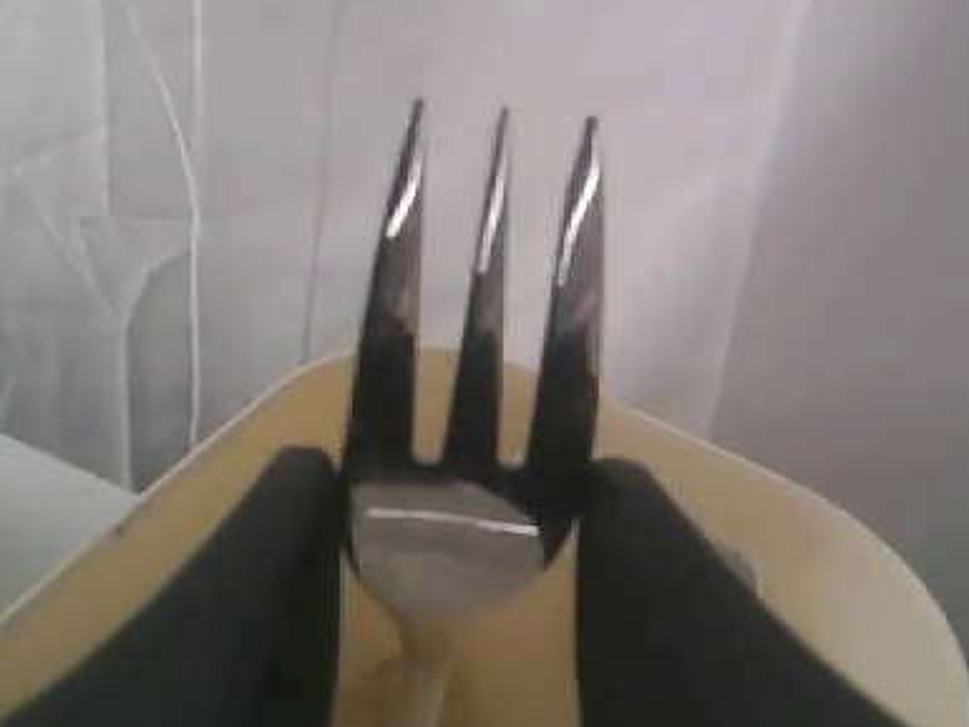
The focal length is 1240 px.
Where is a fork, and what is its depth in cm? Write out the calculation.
Position in the image: (454, 532)
Edges: (343, 471), (580, 502)
Apparent size = sqrt((580 - 343)**2 + (502 - 471)**2) = 239 px
True size ~ 2.2 cm
Depth = focal length * true size / apparent size = 1240 * 2.2 / 239 = 11.4 cm
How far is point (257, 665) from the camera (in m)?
0.08
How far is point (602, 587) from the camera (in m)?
0.10
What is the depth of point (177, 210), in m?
0.51
